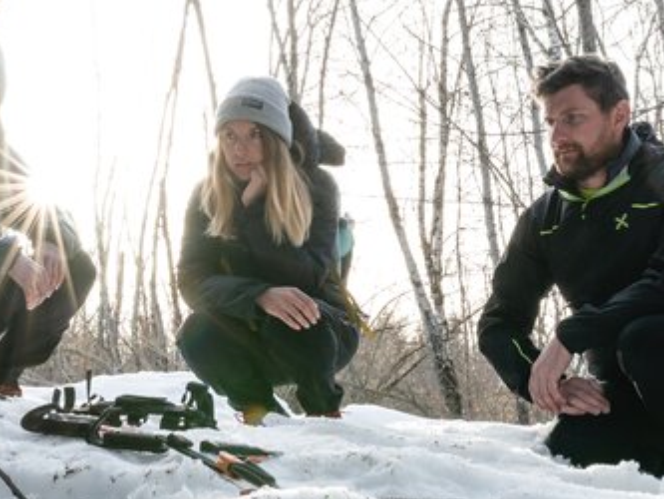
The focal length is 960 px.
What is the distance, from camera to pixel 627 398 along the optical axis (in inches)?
154

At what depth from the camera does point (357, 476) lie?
2.90 metres

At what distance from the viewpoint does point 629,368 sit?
12.0 ft

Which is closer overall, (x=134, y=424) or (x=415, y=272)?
(x=134, y=424)

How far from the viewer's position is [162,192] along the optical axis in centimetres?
1475

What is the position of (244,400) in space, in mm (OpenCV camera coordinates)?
(-435, 743, 4705)

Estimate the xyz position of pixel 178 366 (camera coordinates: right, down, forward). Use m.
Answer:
(-1.62, 1.23, 9.99)

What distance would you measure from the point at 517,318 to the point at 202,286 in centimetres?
148

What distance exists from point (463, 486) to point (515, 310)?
148cm

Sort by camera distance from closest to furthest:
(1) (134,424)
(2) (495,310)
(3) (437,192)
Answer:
1. (1) (134,424)
2. (2) (495,310)
3. (3) (437,192)

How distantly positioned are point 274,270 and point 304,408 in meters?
0.71

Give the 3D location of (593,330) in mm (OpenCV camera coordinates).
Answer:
(937, 303, 3714)

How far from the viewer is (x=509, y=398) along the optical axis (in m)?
10.7

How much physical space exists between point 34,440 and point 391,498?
130 centimetres

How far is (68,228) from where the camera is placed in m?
4.64

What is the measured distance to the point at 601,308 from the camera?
3723mm

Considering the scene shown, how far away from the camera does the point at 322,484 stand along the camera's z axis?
2.83m

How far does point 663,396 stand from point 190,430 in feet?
5.50

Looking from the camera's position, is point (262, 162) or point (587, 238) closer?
point (587, 238)

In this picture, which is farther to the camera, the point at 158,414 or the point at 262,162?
the point at 262,162

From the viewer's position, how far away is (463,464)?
118 inches

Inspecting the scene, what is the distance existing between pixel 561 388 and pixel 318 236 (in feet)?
4.97

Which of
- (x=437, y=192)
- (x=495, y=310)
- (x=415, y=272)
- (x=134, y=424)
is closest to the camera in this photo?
(x=134, y=424)
